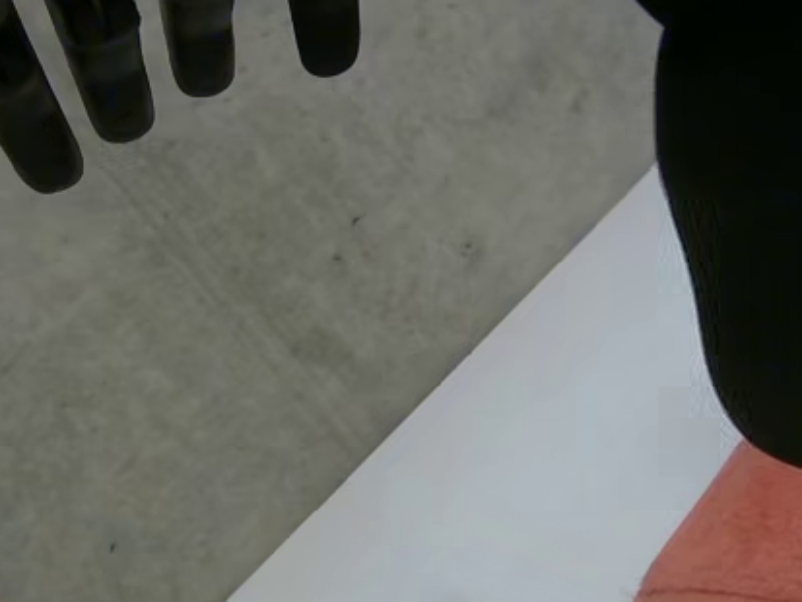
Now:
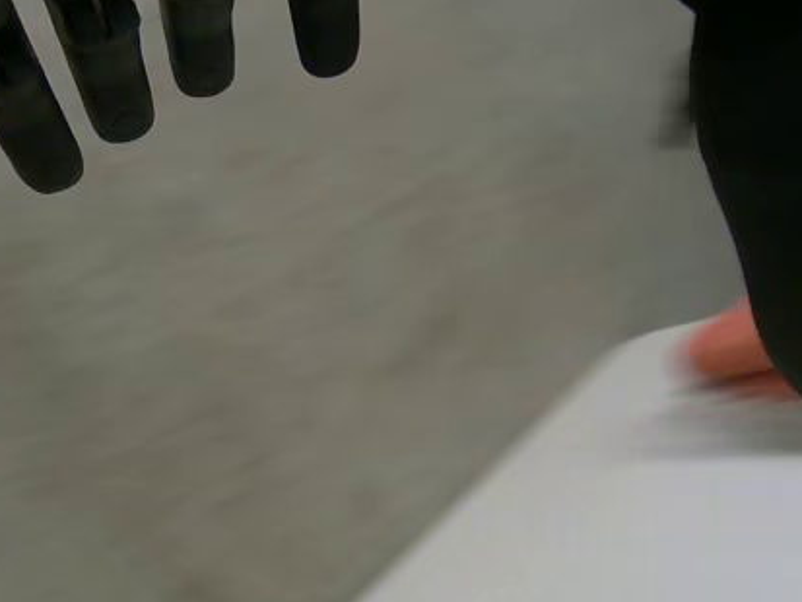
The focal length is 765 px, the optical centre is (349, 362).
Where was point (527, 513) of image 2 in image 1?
[640, 240]
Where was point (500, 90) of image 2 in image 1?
out of view
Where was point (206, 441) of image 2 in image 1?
[306, 202]
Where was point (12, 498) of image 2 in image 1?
[132, 266]
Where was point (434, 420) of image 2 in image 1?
[538, 167]
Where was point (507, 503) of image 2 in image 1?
[620, 237]
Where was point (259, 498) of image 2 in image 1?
[364, 254]
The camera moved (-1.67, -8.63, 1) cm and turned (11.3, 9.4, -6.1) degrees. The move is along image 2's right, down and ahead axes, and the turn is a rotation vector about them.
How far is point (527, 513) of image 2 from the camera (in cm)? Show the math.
Same point in image 1: (640, 240)
Lens distortion: small
Without the rotation = (640, 240) rotated by (-11.3, -9.4, 6.1) degrees = (505, 417)
Disparity in y = 417 − 513 = -96 px
Pixels from centre = 417 − 362 = 55 px
Depth = (focal length × move down − pixels from centre × move ahead) / disparity = (765 × (-8.63) − 55 × 1) / (-96) = (-6601.95 − 55) / (-96) = -6656.95 / (-96) = 69.3 cm
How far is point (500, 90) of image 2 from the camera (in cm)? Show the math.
Same point in image 1: out of view, so can't triangulate
Depth ≈ 93.3 cm
